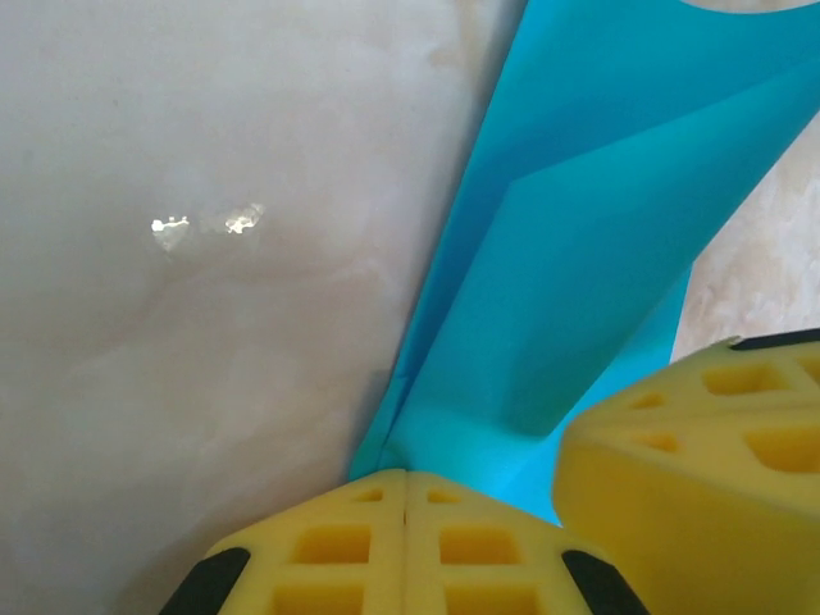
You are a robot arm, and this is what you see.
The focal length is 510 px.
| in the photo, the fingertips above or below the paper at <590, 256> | Below |
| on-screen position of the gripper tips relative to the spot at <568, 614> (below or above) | Above |
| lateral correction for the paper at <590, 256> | Right |
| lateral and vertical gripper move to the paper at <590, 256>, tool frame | Right: 39 millimeters and up: 36 millimeters |
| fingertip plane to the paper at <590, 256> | 32 millimeters |
